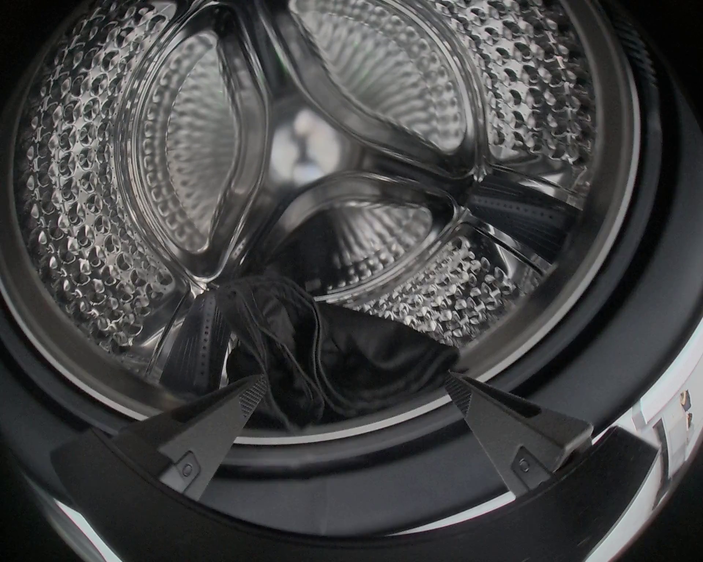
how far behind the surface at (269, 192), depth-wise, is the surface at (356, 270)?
The surface at (356, 270) is 13.2 centimeters farther back.
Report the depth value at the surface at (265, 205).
I'd say 19.7 centimeters.
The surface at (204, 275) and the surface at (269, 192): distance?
My estimate is 17.0 centimeters.
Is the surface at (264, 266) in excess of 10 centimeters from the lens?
yes
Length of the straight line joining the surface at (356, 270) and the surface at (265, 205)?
Estimated: 17.6 centimeters.
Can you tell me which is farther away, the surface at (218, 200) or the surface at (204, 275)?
It would be the surface at (204, 275).
